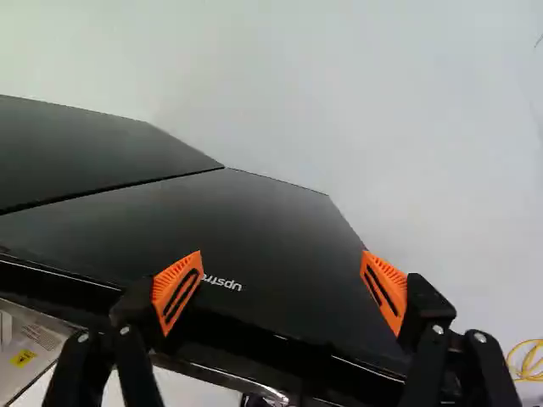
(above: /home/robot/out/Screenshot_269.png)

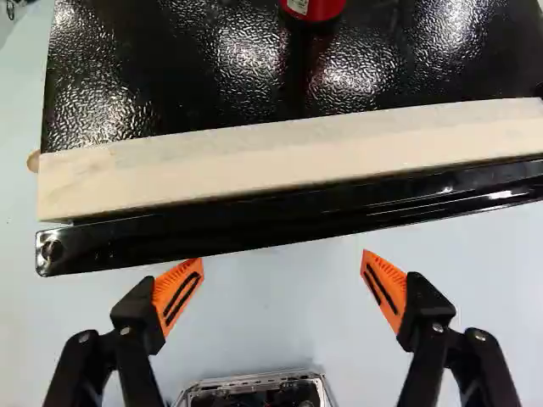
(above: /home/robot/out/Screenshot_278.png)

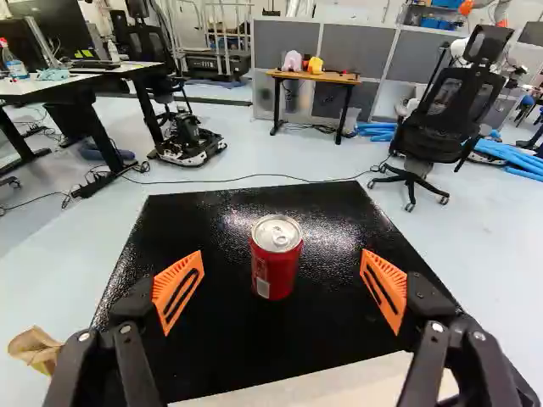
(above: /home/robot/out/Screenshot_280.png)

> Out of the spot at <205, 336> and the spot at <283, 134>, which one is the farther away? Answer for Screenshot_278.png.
The spot at <205, 336>.
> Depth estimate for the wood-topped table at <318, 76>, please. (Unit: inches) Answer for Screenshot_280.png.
85 in.
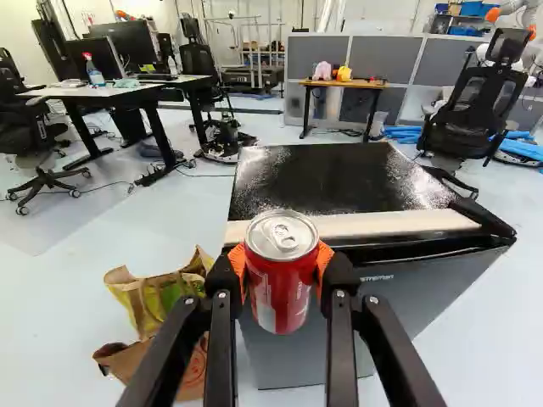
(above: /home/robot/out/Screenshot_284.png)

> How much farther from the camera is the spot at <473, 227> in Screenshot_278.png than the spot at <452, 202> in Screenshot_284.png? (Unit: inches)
24 in.
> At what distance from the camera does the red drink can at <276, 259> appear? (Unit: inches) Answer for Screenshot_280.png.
8 in.
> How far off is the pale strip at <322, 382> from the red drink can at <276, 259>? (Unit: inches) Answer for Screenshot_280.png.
5 in.
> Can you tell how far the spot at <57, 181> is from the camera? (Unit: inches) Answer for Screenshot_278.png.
5 in.
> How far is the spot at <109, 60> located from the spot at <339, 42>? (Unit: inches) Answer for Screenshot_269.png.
37 in.
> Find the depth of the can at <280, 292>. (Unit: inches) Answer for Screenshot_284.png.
6 in.
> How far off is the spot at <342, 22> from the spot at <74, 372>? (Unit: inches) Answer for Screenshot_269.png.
41 in.
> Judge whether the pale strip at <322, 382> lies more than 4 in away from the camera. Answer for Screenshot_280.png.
Yes.
